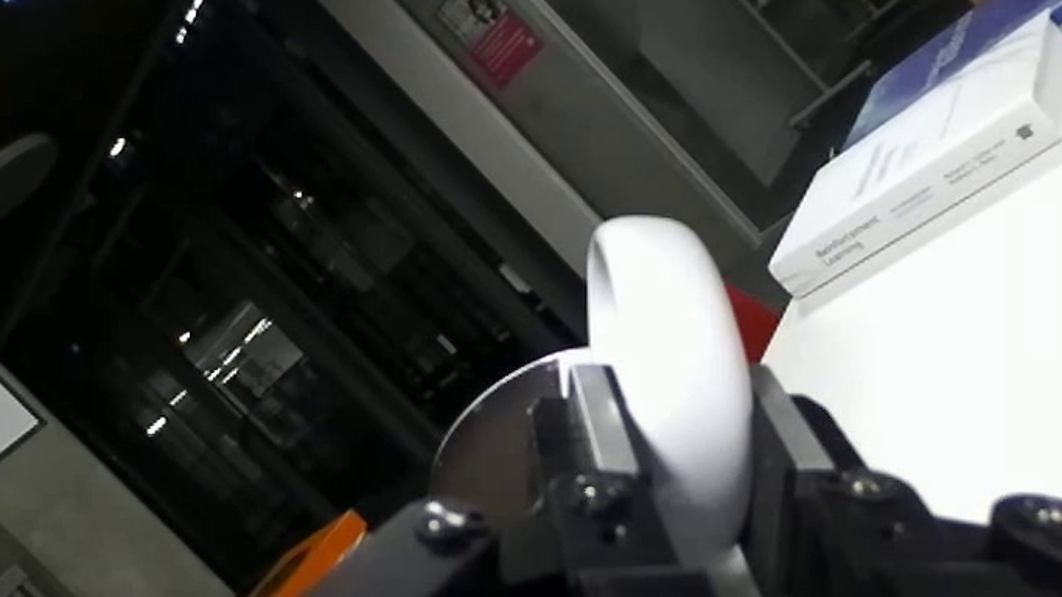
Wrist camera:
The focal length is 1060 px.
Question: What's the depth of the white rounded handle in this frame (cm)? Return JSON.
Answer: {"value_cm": 16.0}

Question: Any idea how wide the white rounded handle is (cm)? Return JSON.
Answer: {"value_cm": 1.8}

